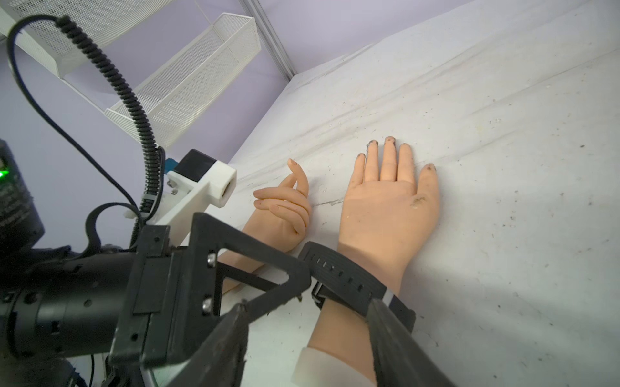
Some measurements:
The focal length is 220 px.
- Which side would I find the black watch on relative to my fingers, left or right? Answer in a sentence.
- In this image, the black watch sits on the gripper's right.
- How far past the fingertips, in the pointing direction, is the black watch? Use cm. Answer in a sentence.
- The remaining forward travel before the fingers are even with the black watch is 4.2 cm.
